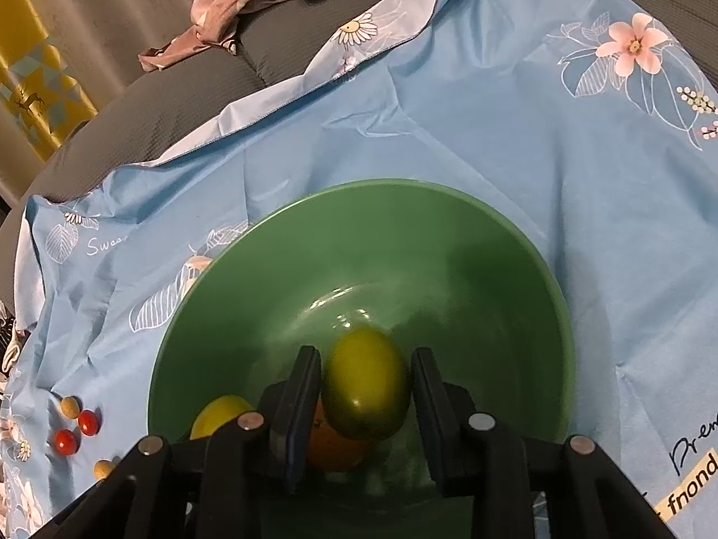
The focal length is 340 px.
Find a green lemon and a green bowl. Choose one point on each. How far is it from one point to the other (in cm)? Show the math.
Green lemon: pixel (365, 395), depth ≈ 9.7 cm
Green bowl: pixel (421, 262), depth ≈ 20.2 cm
Difference in the image plane ≈ 5.3 cm
Depth difference = 20.2 − 9.7 = 10.5 cm
Total distance = √(difference in the image plane² + depth difference²) = √(5.3² + 10.5²) = 11.8 cm
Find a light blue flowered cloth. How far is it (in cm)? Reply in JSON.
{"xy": [510, 82], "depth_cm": 37.2}
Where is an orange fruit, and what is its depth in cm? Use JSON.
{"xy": [331, 453], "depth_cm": 13.1}
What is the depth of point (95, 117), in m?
0.438
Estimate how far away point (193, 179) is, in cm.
47.7
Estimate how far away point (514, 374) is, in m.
0.152
